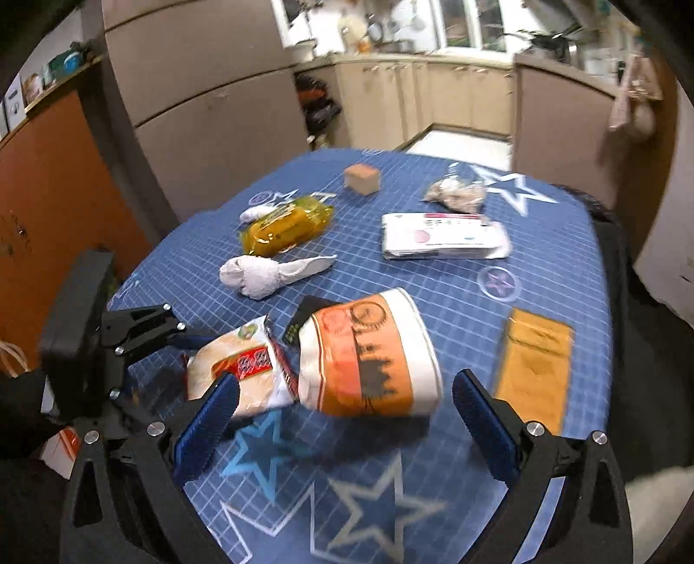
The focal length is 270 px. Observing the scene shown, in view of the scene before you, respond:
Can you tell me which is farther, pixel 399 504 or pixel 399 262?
pixel 399 262

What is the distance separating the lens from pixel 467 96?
172.5 cm

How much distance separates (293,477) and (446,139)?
2506mm

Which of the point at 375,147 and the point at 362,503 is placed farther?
the point at 375,147

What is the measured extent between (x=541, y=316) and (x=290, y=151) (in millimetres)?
940

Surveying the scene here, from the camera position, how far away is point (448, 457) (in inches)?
5.59

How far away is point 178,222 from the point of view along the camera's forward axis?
62.5cm

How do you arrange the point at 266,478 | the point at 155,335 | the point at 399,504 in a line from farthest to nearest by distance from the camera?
the point at 155,335, the point at 266,478, the point at 399,504

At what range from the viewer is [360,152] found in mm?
501

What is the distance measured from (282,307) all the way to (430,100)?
8.612 ft

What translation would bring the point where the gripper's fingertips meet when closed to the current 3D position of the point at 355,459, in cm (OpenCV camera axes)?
(0.5, 7.1, 2.4)

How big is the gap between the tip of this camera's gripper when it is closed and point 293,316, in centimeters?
10.4

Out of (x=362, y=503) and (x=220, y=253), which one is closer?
(x=362, y=503)

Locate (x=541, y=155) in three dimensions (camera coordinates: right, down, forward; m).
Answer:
(0.783, -0.567, 0.745)

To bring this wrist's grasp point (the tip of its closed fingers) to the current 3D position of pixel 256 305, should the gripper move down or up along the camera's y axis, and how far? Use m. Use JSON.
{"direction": "up", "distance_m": 0.027}

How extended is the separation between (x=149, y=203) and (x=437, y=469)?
0.898 meters

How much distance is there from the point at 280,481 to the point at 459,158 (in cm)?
203.7

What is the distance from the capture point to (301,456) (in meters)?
0.160

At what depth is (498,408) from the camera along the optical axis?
7.8 centimetres

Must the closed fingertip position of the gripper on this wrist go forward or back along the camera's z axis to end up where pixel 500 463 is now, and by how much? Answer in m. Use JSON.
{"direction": "back", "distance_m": 0.065}

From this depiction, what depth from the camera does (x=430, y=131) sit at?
211.8 cm

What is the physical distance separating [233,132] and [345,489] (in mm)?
858

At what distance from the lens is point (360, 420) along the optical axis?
17.2 cm

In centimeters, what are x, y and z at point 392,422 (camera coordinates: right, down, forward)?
(3.2, 8.6, 16.6)

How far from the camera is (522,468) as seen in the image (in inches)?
2.05

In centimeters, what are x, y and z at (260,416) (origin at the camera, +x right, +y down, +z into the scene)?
(-6.6, 9.2, 18.4)

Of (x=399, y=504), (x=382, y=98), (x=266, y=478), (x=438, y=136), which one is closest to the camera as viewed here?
(x=399, y=504)
